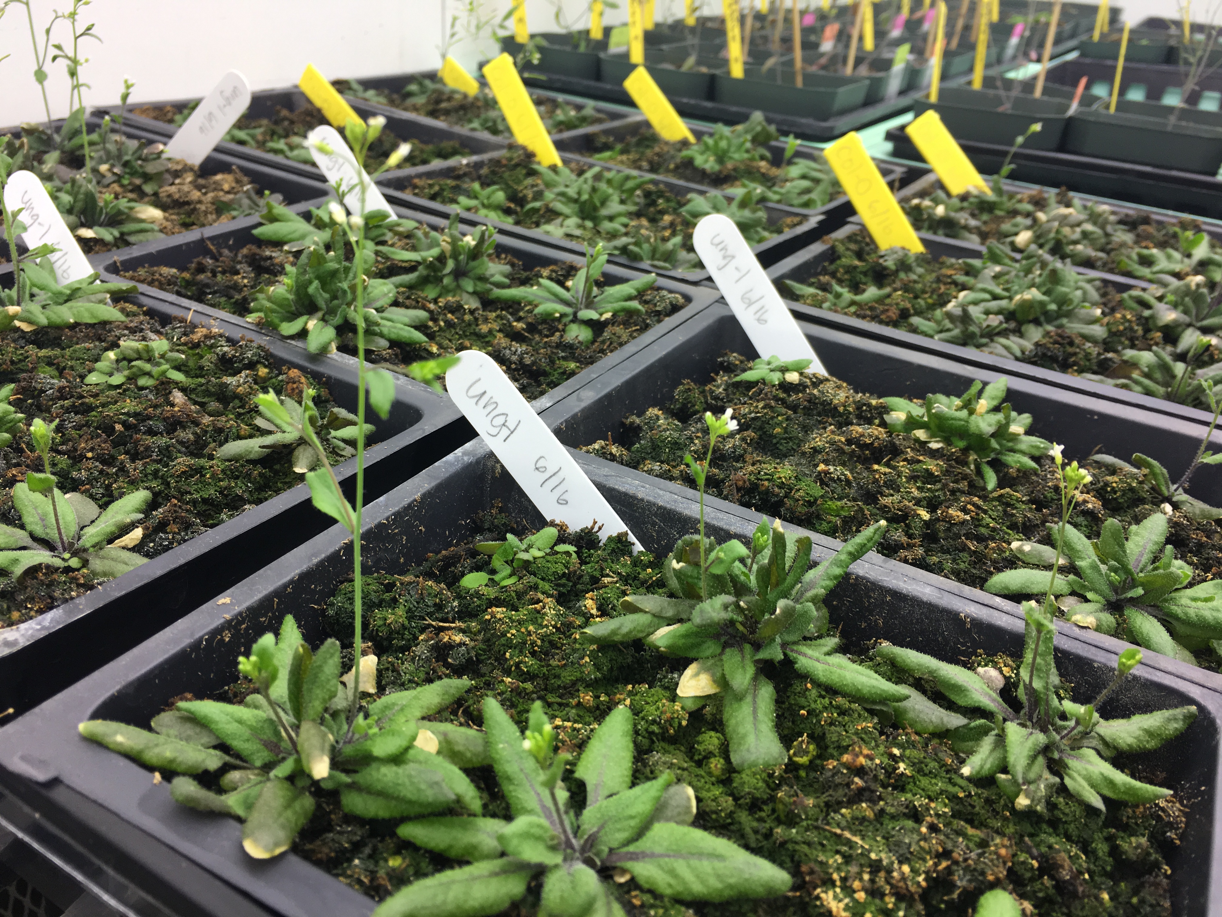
Not the length, the width: how wide is the green fuzzy leaf located at 698,867? In cm, please.
It measures about 1.1 centimetres.

which is deeper the yellow label stake located at 870,195 or the white label stake located at 529,448
The more distant is the yellow label stake.

I'd like to know the width of the yellow label stake located at 870,195. In cm, please.
About 1.4 centimetres, judging by the image.

length the green fuzzy leaf located at 698,867 please
In cm, please.
About 3.0 centimetres.

Roughly how far is the green fuzzy leaf located at 698,867 from the yellow label stake located at 870,195 in the actual scene? In cm, please.
Straight line: 26.6 centimetres.

